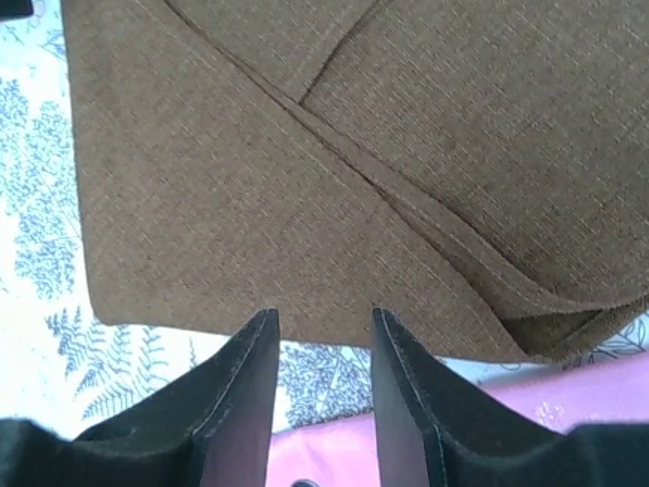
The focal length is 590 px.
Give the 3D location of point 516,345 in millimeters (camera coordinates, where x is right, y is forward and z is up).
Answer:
(69, 208, -36)

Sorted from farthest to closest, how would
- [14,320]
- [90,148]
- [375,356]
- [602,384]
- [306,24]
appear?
[14,320] > [90,148] > [306,24] > [602,384] > [375,356]

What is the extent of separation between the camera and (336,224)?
253 mm

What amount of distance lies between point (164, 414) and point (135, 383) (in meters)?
0.251

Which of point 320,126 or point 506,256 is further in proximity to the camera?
point 320,126

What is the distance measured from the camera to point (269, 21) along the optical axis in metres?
0.265

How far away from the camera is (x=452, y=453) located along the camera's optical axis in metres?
0.061

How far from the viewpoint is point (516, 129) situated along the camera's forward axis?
0.721ft

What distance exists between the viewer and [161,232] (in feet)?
0.920

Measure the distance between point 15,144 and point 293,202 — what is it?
0.199 meters

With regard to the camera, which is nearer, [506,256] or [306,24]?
[506,256]

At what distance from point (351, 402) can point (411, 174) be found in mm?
102

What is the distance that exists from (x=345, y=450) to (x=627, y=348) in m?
0.120

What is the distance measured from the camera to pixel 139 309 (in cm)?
28.9

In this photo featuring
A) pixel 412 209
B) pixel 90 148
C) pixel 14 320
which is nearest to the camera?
pixel 412 209

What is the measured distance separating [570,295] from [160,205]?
0.608 ft

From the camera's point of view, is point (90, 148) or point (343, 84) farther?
point (90, 148)

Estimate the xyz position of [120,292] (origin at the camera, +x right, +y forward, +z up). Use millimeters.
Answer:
(-100, 287, -24)

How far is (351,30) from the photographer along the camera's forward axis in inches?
9.80

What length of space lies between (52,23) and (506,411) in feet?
1.133

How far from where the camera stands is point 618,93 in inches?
8.04

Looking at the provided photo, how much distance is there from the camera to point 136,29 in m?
0.283

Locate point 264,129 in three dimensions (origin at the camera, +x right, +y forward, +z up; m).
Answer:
(-0.027, 0.268, 0.052)
